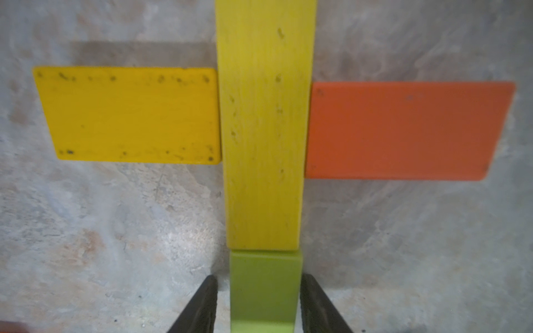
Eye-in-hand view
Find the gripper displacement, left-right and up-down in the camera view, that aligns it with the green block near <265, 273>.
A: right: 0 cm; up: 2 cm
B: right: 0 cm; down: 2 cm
A
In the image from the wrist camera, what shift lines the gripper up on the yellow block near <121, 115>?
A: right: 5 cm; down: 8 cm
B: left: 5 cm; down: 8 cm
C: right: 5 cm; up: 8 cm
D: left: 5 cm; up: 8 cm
D
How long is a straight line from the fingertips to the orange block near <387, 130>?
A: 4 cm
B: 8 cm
B
